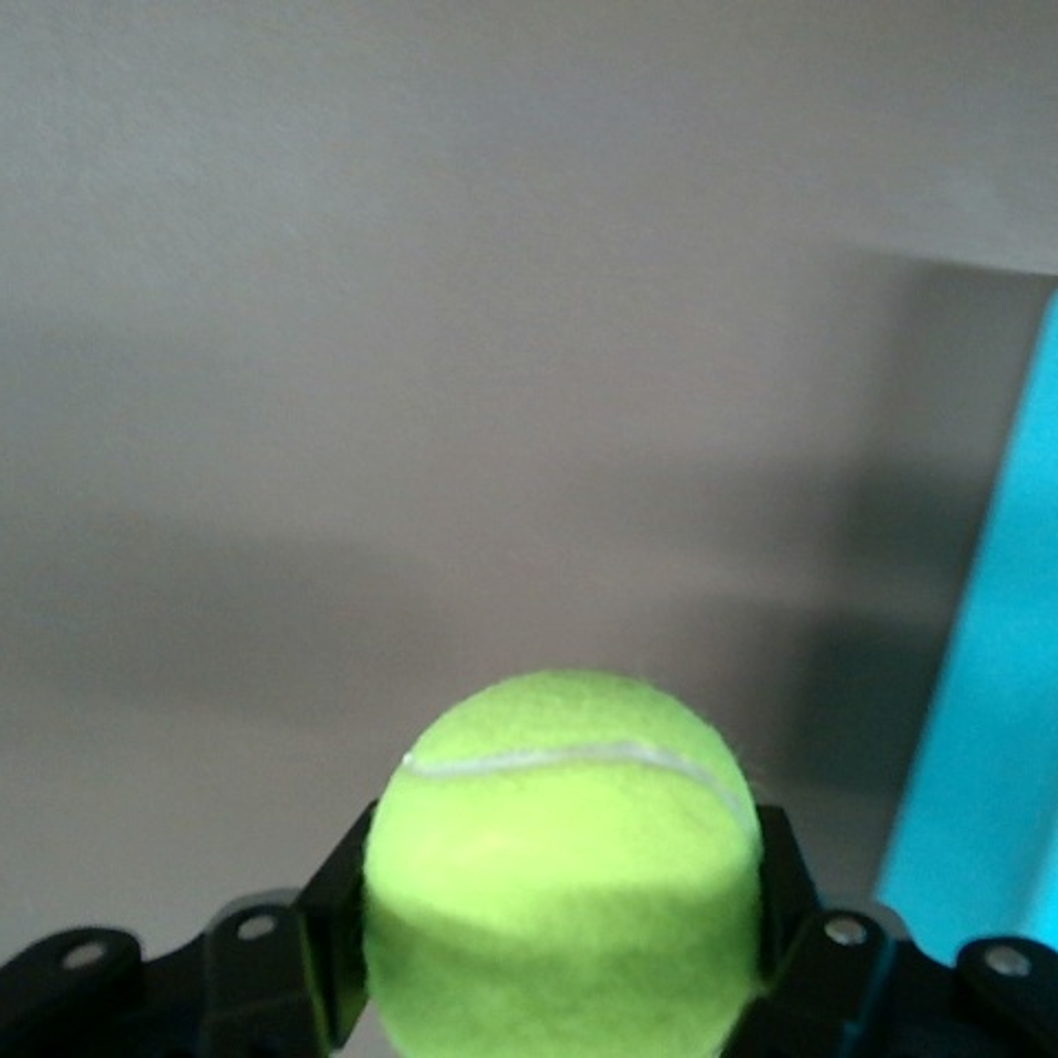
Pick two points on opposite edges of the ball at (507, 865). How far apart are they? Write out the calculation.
Real span ≈ 5.9 cm
Opposite edges: (364, 865), (759, 865)
Apparent span = 759 - 364 = 395 px
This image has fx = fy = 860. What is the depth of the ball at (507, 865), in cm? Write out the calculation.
Distance from the camera = focal length * real span / apparent span = 860 * 5.9 / 395 = 12.8 cm
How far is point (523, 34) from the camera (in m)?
0.251
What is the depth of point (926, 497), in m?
0.295
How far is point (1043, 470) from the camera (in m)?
0.264
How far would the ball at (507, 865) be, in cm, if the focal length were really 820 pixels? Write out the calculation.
Distance from the camera = focal length * real span / apparent span = 820 * 5.9 / 395 = 12.2 cm
